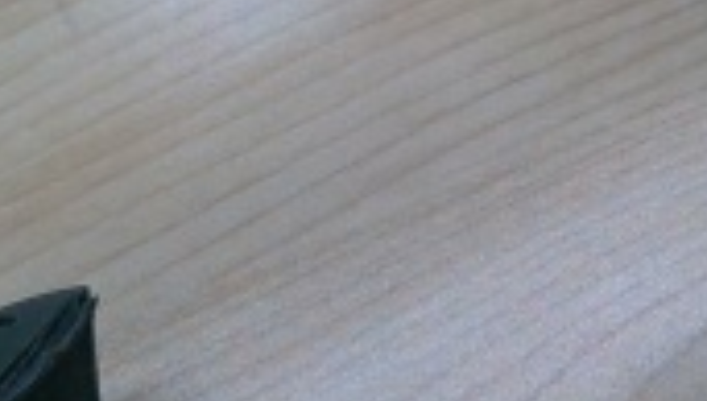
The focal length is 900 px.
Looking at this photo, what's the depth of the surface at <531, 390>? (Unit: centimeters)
10.6 cm
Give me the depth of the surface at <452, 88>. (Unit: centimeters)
13.2 cm
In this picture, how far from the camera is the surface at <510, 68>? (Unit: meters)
0.134 m
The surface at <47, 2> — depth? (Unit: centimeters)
14.2 cm
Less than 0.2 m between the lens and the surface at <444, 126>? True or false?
true
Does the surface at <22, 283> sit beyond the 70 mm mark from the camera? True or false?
true
